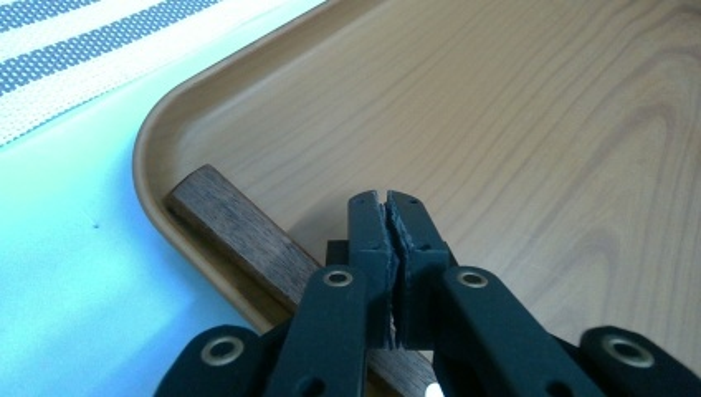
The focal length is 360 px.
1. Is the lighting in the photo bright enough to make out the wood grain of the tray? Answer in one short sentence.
Yes, the light is bright enough to see the grain clearly.
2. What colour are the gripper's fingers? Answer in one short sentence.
The gripper's fingers are black.
3. Depth of pixel 210,224 from the viewer in cm? No need to be exact. Just the number.
10
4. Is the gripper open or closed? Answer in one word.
Closed
5. Depth estimate for pixel 678,100, please. I need it in cm. No need to be exact. Just the number.
19
6. How far is the dark wooden handle at 240,232 from me, looking through this camera in cm? No need to be exact. Just the number.
10
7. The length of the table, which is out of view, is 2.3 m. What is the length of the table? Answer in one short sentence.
The table is 2.3 m long.
